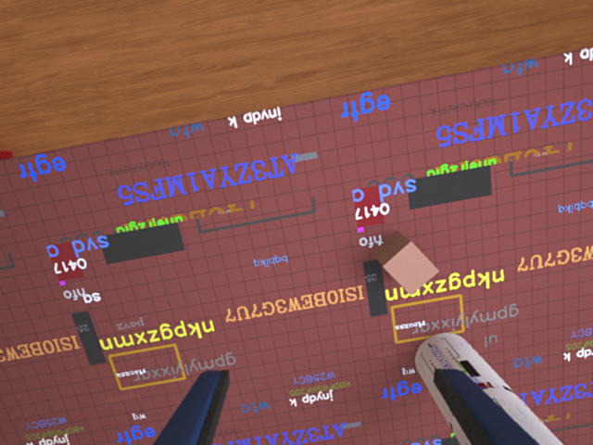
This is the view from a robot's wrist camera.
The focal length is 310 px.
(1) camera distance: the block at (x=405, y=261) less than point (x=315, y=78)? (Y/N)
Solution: Y
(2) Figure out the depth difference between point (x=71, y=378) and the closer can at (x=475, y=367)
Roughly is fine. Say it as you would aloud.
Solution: two inches
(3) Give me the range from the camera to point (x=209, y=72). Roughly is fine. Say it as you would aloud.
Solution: forty-two inches
